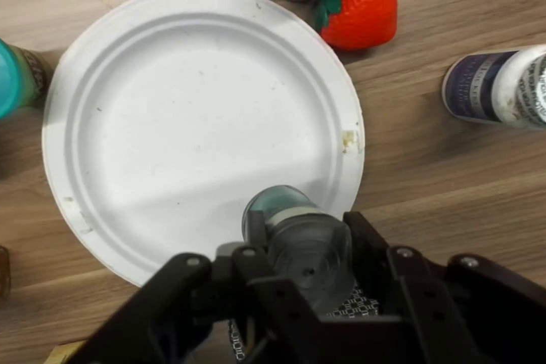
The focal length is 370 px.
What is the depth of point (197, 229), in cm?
28.6
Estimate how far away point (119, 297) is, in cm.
30.4
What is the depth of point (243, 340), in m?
0.114
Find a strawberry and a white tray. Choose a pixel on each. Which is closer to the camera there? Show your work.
Strawberry: pixel (360, 22), depth ~ 21.3 cm
White tray: pixel (195, 126), depth ~ 26.6 cm
Compare the depths: 21.3 < 26.6
Answer: strawberry
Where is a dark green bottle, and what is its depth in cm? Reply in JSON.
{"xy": [280, 199], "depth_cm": 18.5}
